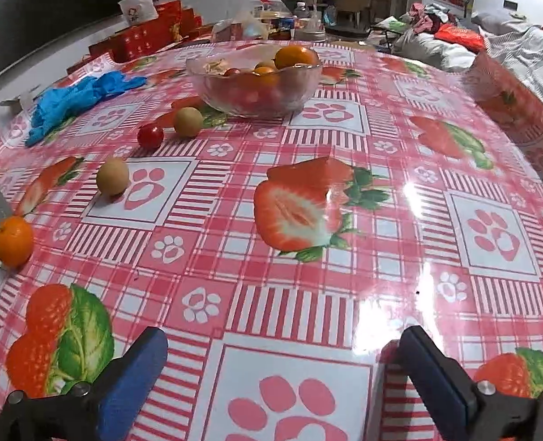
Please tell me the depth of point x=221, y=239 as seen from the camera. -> 147 mm
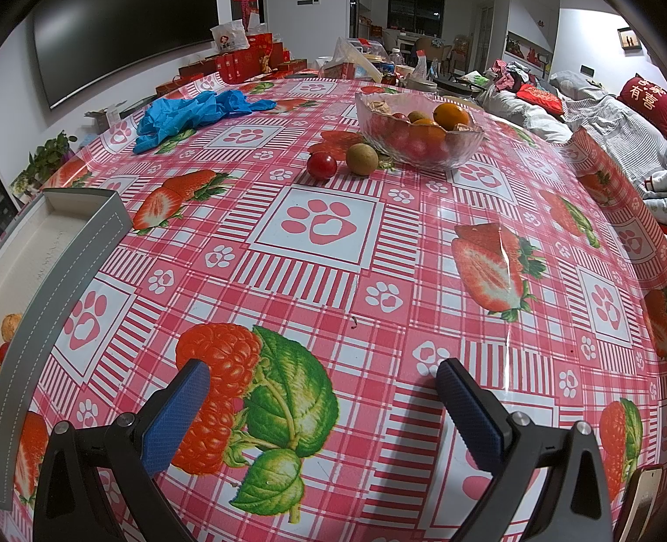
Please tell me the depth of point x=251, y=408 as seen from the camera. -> 99 mm
